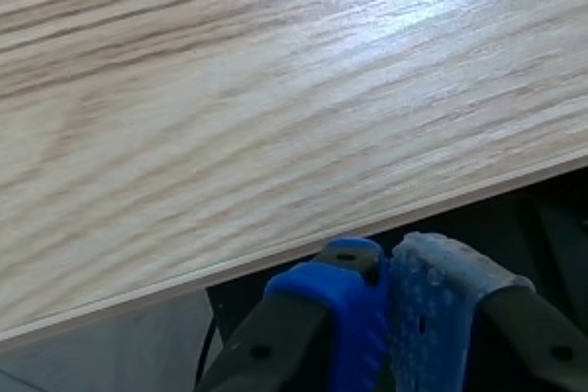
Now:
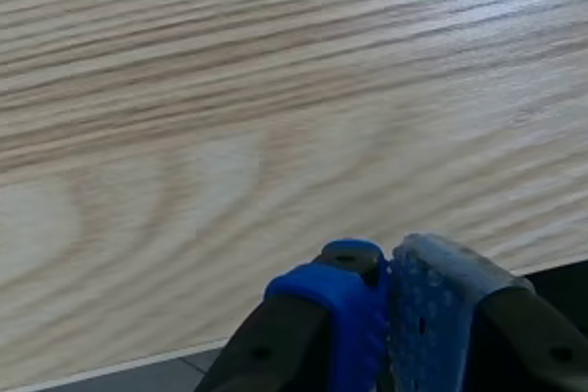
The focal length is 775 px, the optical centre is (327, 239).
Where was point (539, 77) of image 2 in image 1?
[239, 57]
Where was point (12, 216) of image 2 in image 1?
out of view
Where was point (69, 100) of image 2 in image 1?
out of view
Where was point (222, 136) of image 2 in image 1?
out of view
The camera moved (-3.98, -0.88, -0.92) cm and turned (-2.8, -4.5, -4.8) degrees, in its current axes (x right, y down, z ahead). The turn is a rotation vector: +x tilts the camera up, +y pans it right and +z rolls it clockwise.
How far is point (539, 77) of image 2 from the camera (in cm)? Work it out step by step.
Match in image 1: (239, 57)
Lens distortion: small
Without the rotation = (239, 57) rotated by (2.8, 4.5, 4.8) degrees = (317, 13)
Disparity in x = 317 - 539 = -222 px
Pixels from centre = 317 - 327 = -10 px
Depth = (focal length × move right - pixels from centre × move ahead) / disparity = (775 × (-3.98) - (-10) × (-0.92)) / (-222) = (-3084.5 - 9.2) / (-222) = -3093.7 / (-222) = 13.9 cm
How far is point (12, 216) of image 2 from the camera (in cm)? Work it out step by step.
Match in image 1: out of view, so can't triangulate
Depth ≈ 13.2 cm
